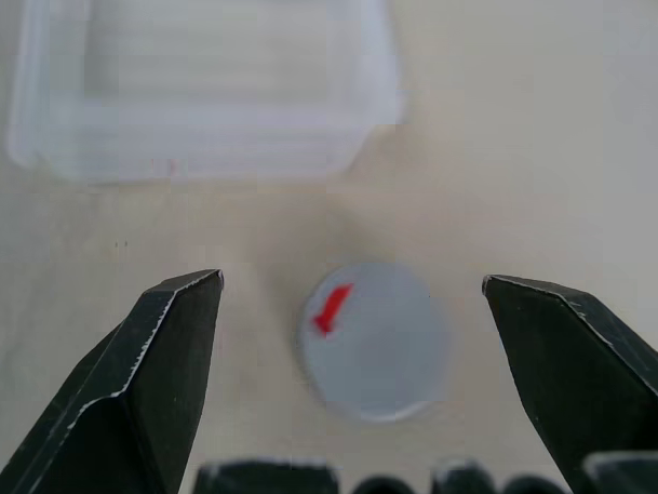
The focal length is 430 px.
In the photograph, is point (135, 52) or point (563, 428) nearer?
point (563, 428)

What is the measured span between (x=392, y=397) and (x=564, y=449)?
78 mm

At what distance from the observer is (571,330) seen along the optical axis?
72mm

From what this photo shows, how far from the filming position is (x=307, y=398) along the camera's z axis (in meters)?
0.144

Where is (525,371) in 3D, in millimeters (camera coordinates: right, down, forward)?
(39, 25, 86)

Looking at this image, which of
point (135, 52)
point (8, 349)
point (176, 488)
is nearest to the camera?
point (176, 488)

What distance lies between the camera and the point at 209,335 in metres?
0.093

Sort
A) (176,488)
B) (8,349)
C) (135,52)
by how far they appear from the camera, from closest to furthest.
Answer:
(176,488) → (8,349) → (135,52)

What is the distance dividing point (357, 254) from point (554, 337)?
0.326ft

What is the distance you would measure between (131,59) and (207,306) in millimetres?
135

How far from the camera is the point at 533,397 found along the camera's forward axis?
0.273 ft

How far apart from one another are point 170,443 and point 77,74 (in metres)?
0.157

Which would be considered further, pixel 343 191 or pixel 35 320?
pixel 343 191

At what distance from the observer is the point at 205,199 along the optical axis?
0.163 meters

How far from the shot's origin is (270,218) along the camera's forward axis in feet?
0.550

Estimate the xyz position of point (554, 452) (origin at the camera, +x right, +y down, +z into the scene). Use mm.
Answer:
(41, 37, 77)

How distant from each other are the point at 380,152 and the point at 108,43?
0.123 meters

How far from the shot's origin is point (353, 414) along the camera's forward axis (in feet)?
0.477

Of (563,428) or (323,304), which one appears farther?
(323,304)

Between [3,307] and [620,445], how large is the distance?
0.164 meters

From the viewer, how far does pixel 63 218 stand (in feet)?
0.482

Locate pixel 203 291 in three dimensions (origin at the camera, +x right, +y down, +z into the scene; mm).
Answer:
(-26, 9, 88)

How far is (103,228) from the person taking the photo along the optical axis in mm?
150
